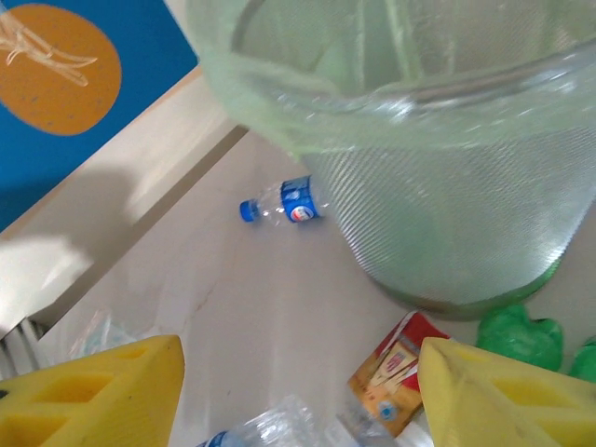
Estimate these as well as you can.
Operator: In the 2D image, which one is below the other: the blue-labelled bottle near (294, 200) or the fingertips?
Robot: the fingertips
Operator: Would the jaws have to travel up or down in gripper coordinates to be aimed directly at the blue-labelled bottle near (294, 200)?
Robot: down
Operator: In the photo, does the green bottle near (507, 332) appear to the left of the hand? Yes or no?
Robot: no
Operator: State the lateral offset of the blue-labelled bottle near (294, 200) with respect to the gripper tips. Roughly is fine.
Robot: 7 mm to the left
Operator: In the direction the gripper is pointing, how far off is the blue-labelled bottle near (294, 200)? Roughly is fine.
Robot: 357 mm
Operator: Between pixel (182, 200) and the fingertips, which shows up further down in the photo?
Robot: the fingertips
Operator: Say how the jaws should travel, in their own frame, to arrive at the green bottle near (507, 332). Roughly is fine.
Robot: 166 mm to the right, 136 mm down, 152 mm forward
